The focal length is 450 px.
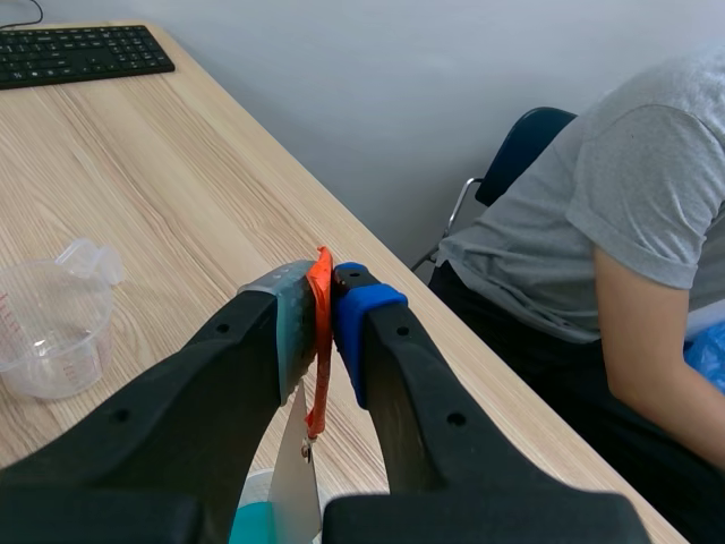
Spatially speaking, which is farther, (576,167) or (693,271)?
(576,167)

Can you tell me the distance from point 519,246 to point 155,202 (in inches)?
21.47

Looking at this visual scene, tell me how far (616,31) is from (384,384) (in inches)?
36.55

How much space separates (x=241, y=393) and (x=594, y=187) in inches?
22.84

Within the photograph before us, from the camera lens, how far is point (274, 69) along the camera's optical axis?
832 mm

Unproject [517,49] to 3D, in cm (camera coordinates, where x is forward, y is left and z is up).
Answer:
(80.1, -26.9, 40.2)

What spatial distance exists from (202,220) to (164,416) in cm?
50.5

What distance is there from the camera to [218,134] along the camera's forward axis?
637 millimetres

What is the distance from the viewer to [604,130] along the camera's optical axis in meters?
0.563

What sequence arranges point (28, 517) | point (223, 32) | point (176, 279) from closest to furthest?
point (28, 517)
point (176, 279)
point (223, 32)

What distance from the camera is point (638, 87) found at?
0.532 metres

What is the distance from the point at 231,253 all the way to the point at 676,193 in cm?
50.1

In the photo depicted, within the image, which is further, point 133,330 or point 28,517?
point 133,330

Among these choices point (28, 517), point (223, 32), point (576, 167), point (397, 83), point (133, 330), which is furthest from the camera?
point (397, 83)

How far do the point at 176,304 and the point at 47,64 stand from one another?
1.413ft

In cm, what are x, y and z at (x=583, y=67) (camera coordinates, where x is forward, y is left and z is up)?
(82.5, -40.3, 38.1)

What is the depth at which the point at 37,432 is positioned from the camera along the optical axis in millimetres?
351

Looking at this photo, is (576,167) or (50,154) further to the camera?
(576,167)

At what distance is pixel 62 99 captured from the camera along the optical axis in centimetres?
59.0

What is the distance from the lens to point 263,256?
20.63 inches

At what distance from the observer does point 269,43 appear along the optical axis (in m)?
0.796

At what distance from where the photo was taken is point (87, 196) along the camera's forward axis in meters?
0.506

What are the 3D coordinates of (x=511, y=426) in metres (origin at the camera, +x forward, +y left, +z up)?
(0.474, -0.152, -0.169)
